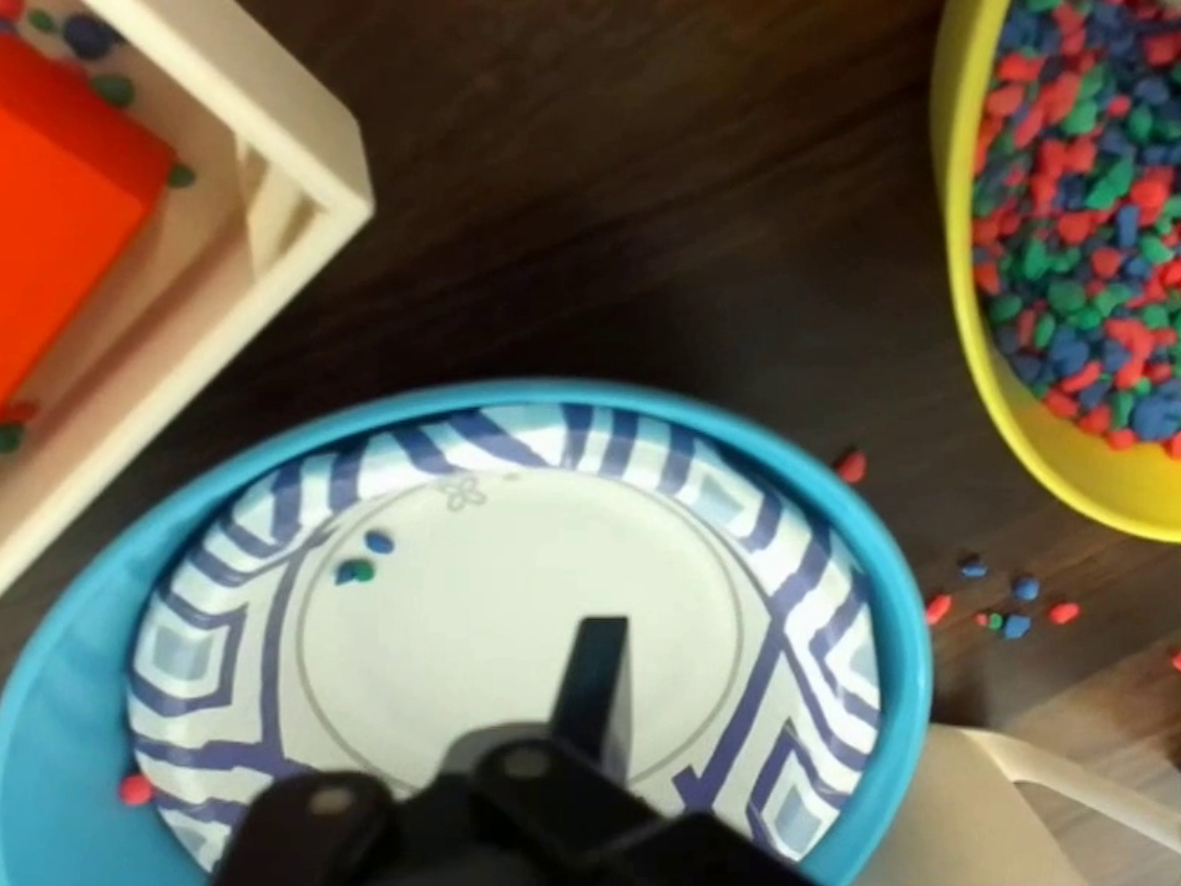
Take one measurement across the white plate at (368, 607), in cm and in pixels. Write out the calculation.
Real span ~ 13.8 cm
Opposite edges: (138, 640), (870, 627)
Span in the image = sqrt((870 - 138)**2 + (640 - 627)**2) = 732 px
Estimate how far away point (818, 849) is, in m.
0.255
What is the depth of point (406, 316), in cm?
22.0
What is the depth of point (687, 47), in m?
0.210
